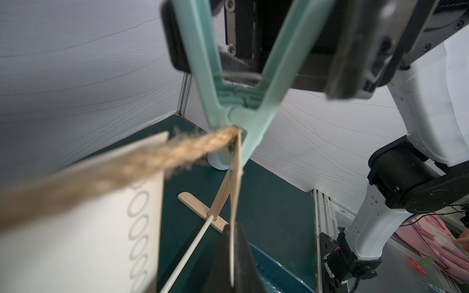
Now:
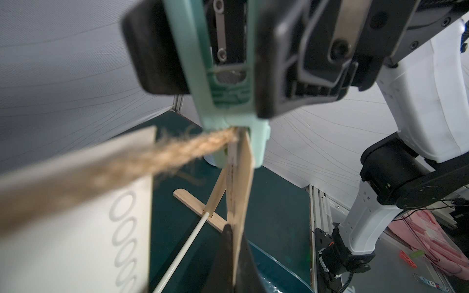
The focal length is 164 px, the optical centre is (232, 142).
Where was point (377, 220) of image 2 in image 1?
[385, 225]
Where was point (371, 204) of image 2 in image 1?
[379, 208]
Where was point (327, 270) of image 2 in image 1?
[333, 276]
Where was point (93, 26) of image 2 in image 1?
[102, 34]
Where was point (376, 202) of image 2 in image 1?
[384, 206]
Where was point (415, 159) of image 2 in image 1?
[425, 163]
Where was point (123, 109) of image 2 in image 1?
[129, 114]
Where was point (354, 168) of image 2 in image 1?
[360, 173]
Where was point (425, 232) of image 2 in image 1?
[434, 238]
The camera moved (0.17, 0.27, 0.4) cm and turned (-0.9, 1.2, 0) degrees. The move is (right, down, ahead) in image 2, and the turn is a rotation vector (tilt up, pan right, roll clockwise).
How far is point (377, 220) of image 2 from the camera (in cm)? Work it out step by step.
Same point in image 1: (385, 225)
Lens distortion: small
Corrected for the turn = (385, 225) rotated by (0.9, -1.2, 0) degrees = (378, 220)
Shift in x = 378 - 377 = 1 px, too small to triangulate
Depth by eye ≈ 34.7 cm
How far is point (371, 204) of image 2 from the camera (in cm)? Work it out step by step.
Same point in image 1: (379, 208)
Lens distortion: small
Corrected for the turn = (379, 208) rotated by (0.9, -1.2, 0) degrees = (372, 204)
Shift in x = 372 - 371 = 1 px, too small to triangulate
Depth by eye ≈ 33.8 cm
